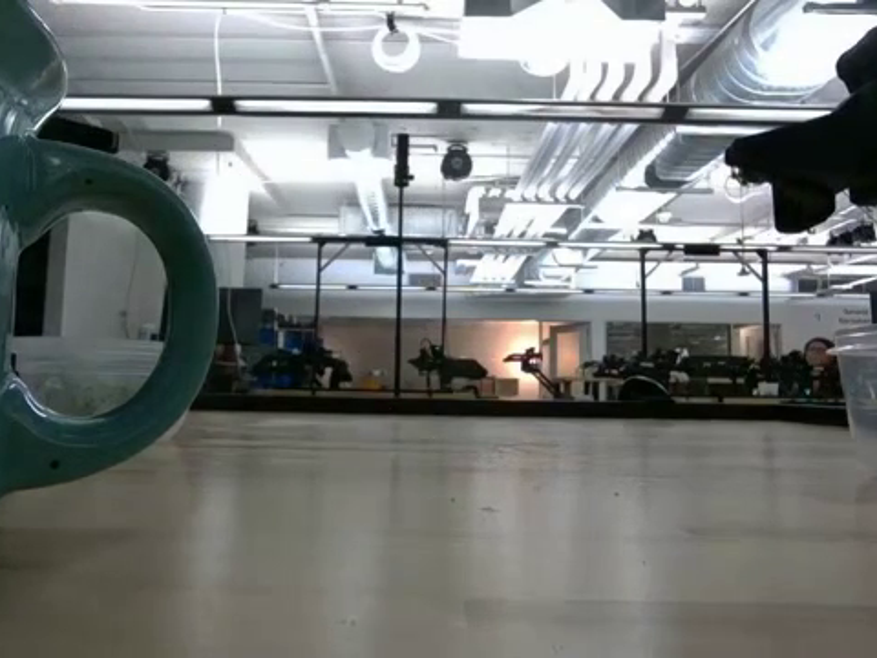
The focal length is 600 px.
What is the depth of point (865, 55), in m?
0.395
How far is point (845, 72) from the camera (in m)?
0.415
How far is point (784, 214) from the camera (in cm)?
47.2
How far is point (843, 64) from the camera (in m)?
0.415
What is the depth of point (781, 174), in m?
0.395
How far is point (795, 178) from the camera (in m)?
0.395
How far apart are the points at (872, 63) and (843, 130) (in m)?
0.063
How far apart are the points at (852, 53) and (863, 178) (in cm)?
10.8
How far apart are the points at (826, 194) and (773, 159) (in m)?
0.052
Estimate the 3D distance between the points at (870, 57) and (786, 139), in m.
0.088
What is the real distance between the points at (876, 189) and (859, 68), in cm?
8.5
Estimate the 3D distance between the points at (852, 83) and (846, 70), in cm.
1.0
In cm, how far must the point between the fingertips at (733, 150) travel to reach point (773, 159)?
2.5
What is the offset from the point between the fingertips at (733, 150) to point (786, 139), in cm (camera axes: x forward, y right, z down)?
-1.6, 2.5, -0.2
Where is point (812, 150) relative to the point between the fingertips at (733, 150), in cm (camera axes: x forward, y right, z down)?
-2.0, 3.9, 0.6
